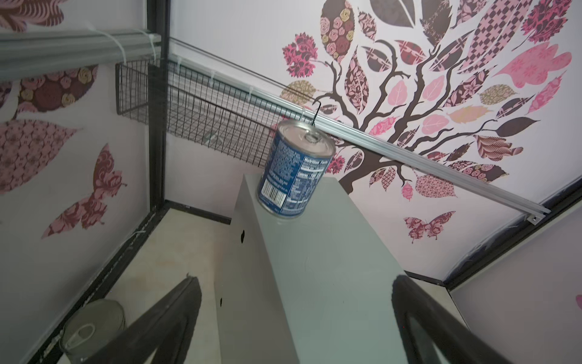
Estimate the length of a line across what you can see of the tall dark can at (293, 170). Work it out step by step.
Real size ≈ 7.3 cm
Endpoints: (268, 157), (317, 182)
Size in pixels = √((317 - 268)² + (182 - 157)²) = 55 px
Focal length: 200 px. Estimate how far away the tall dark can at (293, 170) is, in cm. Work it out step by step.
Depth = focal length × real size / size in pixels = 200 × 7.3 / 55 = 26.5 cm
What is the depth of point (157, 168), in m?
0.587
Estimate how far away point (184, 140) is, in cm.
56.8
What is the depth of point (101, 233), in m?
0.473
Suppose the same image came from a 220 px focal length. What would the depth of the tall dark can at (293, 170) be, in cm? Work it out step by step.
Depth = focal length × real size / size in pixels = 220 × 7.3 / 55 = 29.2 cm
